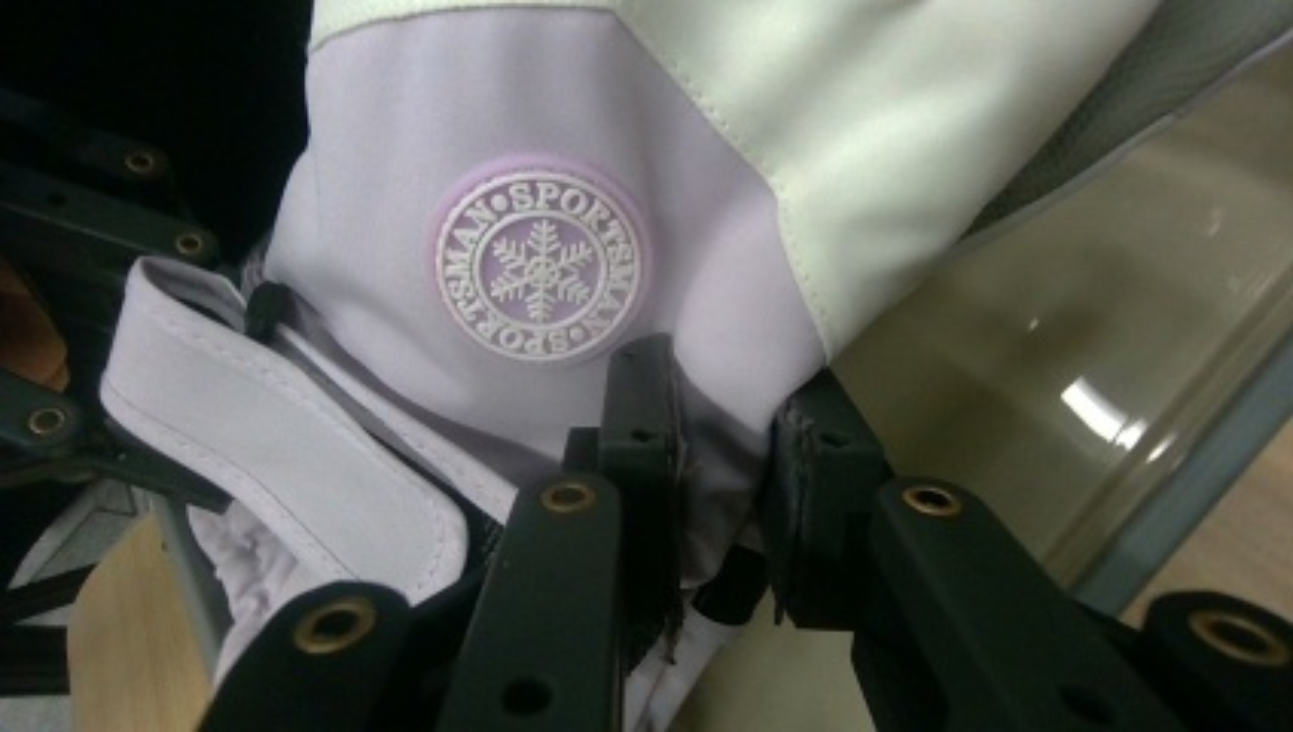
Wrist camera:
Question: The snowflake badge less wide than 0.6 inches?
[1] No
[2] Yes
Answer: 1

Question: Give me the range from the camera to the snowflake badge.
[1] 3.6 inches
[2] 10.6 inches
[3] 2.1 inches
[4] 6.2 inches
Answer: 1

